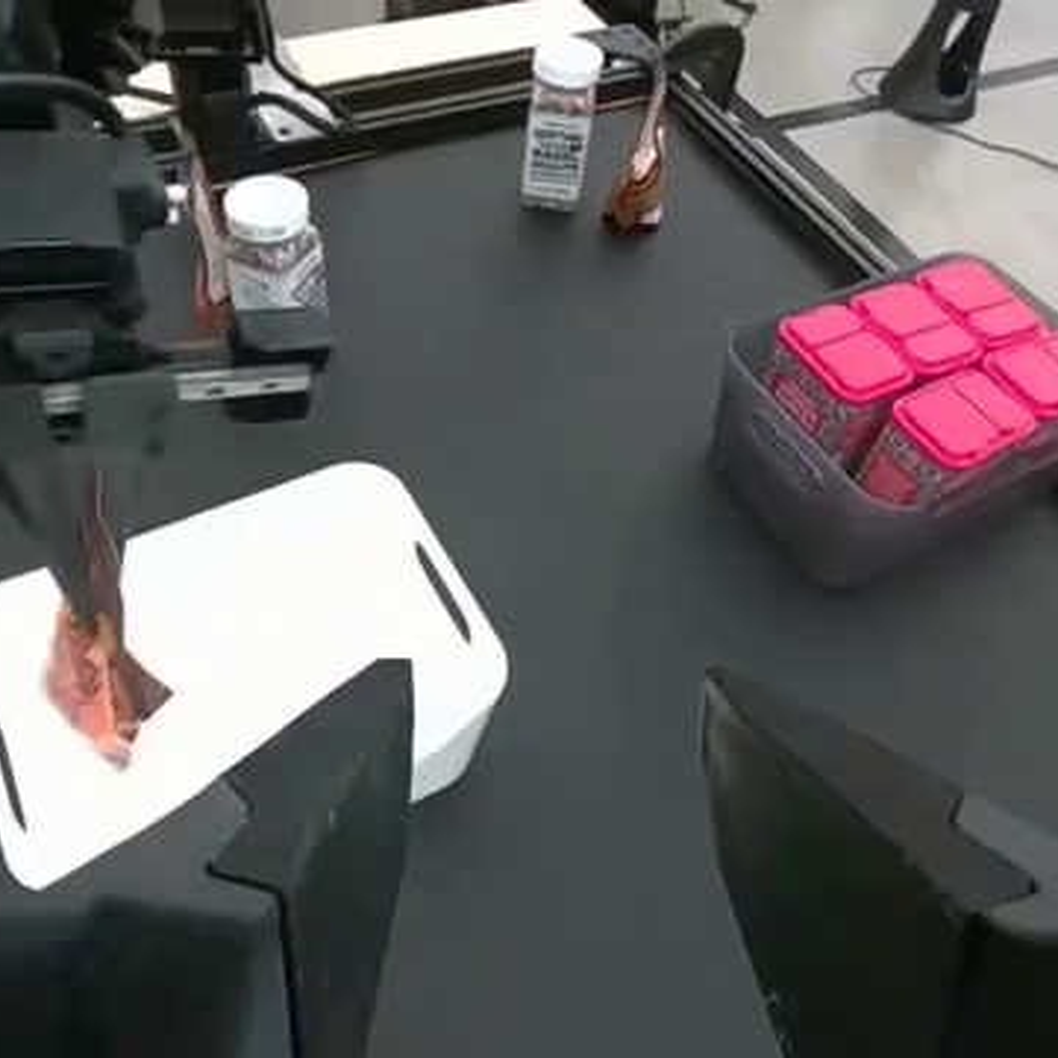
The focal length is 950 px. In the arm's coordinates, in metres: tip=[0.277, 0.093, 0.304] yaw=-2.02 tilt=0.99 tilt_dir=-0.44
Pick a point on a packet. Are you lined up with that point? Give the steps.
Packet: at (95, 653)
Going straight down, the gripper lands: below the image
Offset right in the image ≈ -0.130 m
Offset up in the image ≈ 0.093 m
Image right, in the arm's axes = (cos(yaw), sin(yaw)) = (cos(-2.02), sin(-2.02)) = (-0.434, -0.901)
Image up, in the arm's axes = (-sin(yaw), cos(yaw)) = (0.901, -0.434)
Move = offset right × image right + offset up × image up = -0.130 × (-0.434, -0.901) + 0.093 × (0.901, -0.434) = (0.140, 0.077) m
Goal = tip + move = (0.277, 0.093) + (0.140, 0.077) = (0.417, 0.170) m
Length of the move = √(0.140² + 0.077²) = 0.160 m
Lined up (within 0.02 m)? 0.160 ≥ 0.02, so no
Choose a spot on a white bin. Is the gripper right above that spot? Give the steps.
White bin: at (383, 574)
Going straight down, the gripper lands: below the image
Offset right in the image ≈ -0.055 m
Offset up in the image ≈ 0.187 m
Image right, in the arm's axes = (cos(yaw), sin(yaw)) = (cos(-2.02), sin(-2.02)) = (-0.434, -0.901)
Image up, in the arm's axes = (-sin(yaw), cos(yaw)) = (0.901, -0.434)
Move = offset right × image right + offset up × image up = -0.055 × (-0.434, -0.901) + 0.187 × (0.901, -0.434) = (0.192, -0.032) m
Goal = tip + move = (0.277, 0.093) + (0.192, -0.032) = (0.469, 0.061) m
Length of the move = √(0.192² + (-0.032)²) = 0.195 m
Lined up (within 0.02 m)? 0.195 ≥ 0.02, so no
